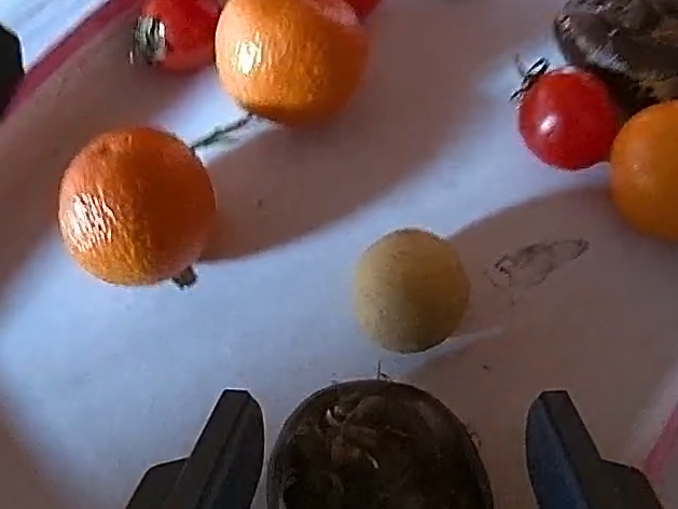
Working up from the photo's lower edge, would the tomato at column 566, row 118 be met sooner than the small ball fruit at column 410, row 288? No
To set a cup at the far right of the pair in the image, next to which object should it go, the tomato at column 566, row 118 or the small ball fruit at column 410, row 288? The tomato
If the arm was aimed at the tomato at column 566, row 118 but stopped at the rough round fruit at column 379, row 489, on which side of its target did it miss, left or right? Left
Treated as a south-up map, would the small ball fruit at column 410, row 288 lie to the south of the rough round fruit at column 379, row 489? Yes
